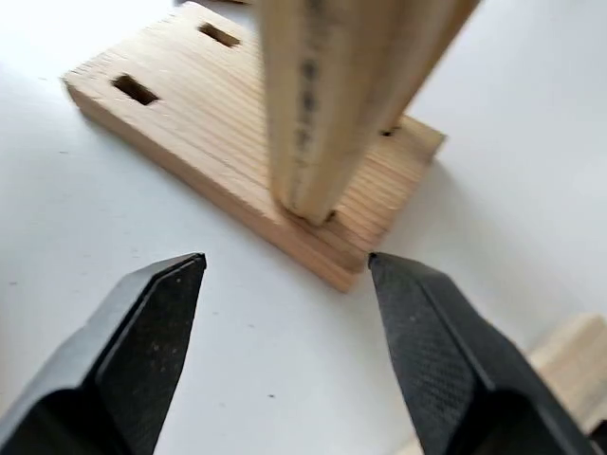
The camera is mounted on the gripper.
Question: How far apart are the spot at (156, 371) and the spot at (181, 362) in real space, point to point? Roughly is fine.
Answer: roughly 14 mm

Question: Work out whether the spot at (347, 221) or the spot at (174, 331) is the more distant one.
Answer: the spot at (347, 221)

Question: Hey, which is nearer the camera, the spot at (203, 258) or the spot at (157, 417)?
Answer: the spot at (157, 417)

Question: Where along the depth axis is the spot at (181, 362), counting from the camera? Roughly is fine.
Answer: roughly 82 mm

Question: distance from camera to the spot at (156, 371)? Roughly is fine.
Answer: roughly 68 mm

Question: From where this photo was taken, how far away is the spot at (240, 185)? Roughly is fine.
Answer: roughly 156 mm

